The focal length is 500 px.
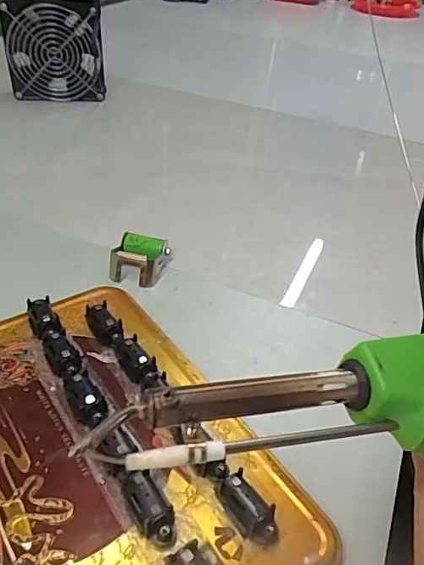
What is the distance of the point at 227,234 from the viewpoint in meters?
0.470

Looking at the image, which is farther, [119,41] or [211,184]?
[119,41]

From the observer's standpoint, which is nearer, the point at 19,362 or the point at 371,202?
the point at 19,362

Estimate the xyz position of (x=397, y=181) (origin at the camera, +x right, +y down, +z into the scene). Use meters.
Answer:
(0.206, -0.113, 0.559)

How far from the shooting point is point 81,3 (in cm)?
63.0

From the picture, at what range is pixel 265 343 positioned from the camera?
0.356 m

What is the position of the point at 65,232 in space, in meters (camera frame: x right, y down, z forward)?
(-0.130, -0.044, 0.451)

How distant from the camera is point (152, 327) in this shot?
1.115ft

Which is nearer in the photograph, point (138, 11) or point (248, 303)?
point (248, 303)

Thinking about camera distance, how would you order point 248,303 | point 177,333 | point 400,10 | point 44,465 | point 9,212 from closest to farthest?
point 44,465
point 177,333
point 248,303
point 9,212
point 400,10

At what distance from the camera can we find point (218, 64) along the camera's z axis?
114.4cm

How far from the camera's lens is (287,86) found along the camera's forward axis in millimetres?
1189

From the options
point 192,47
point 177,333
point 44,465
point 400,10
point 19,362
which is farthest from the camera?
point 400,10

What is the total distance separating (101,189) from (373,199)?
0.285m

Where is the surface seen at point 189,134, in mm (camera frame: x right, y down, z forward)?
(-29, -190, 648)

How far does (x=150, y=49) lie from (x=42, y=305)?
98.7 centimetres

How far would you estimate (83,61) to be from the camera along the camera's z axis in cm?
68.3

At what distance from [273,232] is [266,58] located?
2.570 ft

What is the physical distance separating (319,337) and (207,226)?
6.76 inches

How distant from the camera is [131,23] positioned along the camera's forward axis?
44.42 inches

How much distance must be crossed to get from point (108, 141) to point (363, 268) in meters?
0.357

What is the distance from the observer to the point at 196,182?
21.34 inches

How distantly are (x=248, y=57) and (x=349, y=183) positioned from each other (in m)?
0.689
